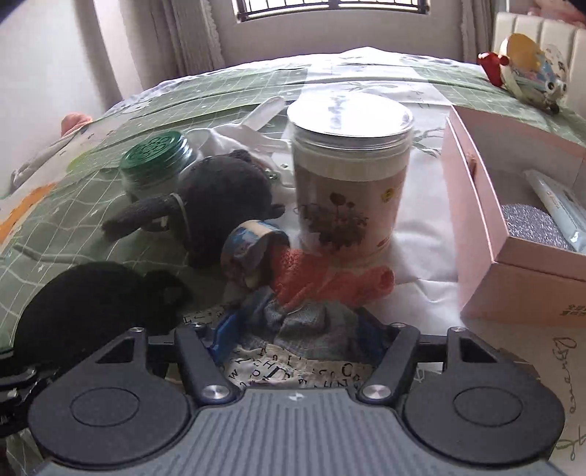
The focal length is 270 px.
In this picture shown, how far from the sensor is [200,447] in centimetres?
3.9

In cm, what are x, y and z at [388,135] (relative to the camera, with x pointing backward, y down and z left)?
(-12.1, -5.5, -4.5)

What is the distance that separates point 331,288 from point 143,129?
0.616 metres

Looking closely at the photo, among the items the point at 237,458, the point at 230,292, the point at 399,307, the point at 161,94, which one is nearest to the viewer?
the point at 237,458

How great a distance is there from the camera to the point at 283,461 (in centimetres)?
3.8

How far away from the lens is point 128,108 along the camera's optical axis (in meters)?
0.759

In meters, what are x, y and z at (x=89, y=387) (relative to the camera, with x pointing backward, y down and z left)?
(-0.046, 0.035, 0.052)

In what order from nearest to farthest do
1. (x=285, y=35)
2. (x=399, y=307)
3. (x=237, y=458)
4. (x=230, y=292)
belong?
(x=237, y=458)
(x=399, y=307)
(x=230, y=292)
(x=285, y=35)

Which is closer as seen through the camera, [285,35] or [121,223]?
[121,223]

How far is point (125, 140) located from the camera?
19.62 inches

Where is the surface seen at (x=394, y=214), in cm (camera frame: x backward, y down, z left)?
(-17.1, -2.1, -6.4)

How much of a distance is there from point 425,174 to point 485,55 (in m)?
0.723

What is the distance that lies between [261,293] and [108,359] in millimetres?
80

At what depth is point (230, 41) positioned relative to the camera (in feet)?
5.144

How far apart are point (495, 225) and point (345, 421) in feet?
0.392

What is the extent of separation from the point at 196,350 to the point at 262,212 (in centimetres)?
12.9

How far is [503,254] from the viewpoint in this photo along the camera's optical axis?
10.4cm

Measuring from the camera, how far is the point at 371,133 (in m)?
0.123

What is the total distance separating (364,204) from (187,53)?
2169 millimetres

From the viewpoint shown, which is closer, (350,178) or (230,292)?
(350,178)

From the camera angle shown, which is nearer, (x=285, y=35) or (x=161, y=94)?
(x=161, y=94)

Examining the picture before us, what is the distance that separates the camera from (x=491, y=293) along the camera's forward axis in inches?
4.78

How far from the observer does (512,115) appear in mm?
374
